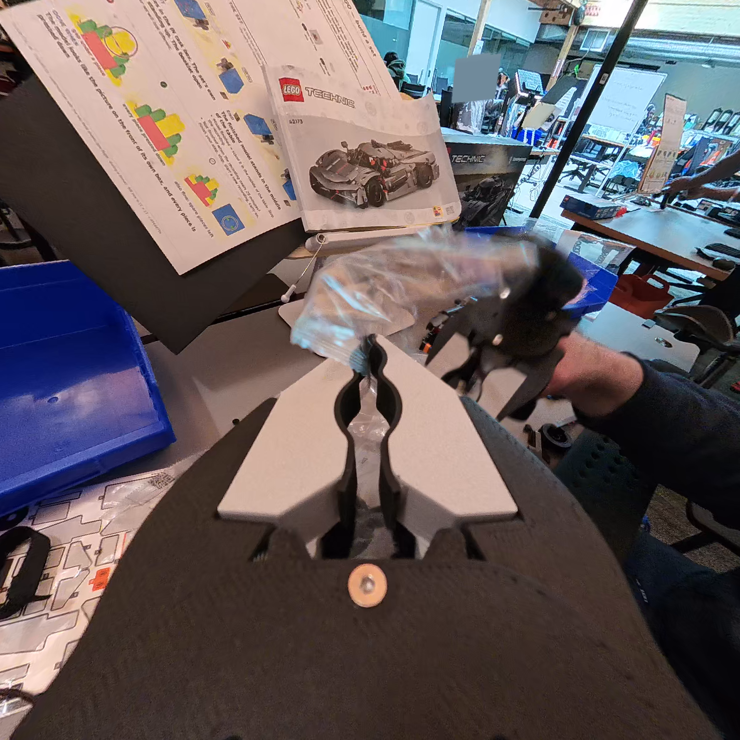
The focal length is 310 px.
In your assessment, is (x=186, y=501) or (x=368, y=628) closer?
(x=368, y=628)

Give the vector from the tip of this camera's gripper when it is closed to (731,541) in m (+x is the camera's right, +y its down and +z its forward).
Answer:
(0.549, 0.276, 0.320)

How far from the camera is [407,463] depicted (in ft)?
0.243

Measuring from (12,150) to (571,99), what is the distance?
6221mm

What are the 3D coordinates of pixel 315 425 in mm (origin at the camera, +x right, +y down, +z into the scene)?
(-15, 15, 84)

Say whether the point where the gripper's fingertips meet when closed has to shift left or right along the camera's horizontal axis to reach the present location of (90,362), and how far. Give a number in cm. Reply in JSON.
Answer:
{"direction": "left", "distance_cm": 37.9}

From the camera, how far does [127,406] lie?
0.382 m

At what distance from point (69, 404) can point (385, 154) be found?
1.735 ft

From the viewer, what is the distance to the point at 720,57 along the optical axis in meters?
4.184

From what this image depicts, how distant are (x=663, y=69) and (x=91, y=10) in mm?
7384

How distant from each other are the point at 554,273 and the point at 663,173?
2.535 metres

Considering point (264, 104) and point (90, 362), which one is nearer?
point (264, 104)

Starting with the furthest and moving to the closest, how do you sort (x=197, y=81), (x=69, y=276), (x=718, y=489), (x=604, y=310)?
(x=604, y=310) > (x=69, y=276) > (x=197, y=81) > (x=718, y=489)

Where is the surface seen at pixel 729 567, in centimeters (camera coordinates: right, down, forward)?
(125.2, 68.7, 108.0)

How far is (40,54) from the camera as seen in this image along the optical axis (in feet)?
1.010

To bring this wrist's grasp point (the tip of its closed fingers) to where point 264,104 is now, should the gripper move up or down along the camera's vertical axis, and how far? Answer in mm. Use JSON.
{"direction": "up", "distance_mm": 315}

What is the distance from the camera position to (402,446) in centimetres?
7.8

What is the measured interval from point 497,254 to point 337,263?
103 millimetres

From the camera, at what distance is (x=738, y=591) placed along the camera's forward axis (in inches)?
12.18

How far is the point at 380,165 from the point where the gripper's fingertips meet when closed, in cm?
40.6

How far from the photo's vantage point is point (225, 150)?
365 mm

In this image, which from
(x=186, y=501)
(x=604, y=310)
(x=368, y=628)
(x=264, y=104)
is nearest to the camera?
(x=368, y=628)

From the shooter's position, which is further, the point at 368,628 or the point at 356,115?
the point at 356,115

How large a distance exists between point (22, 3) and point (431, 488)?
575 mm

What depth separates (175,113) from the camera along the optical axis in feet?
1.135

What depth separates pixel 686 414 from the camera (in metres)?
0.312

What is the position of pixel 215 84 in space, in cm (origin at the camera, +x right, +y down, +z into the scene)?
(-18.0, -33.3, 36.2)
